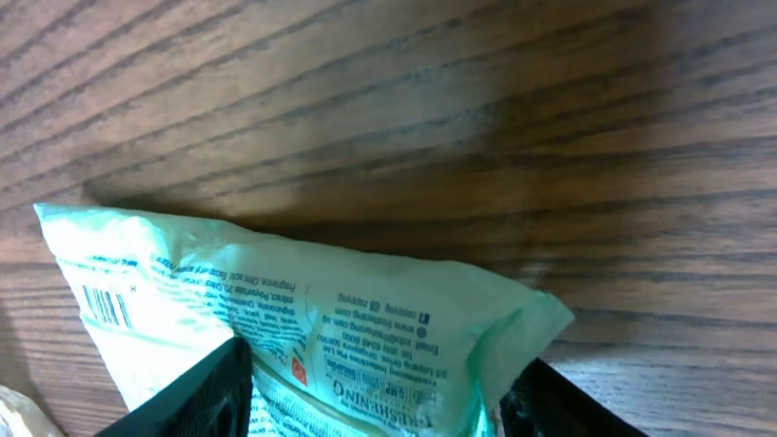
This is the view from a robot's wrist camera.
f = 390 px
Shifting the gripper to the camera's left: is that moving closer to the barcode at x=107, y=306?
yes
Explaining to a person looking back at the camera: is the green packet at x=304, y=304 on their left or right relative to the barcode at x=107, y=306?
left
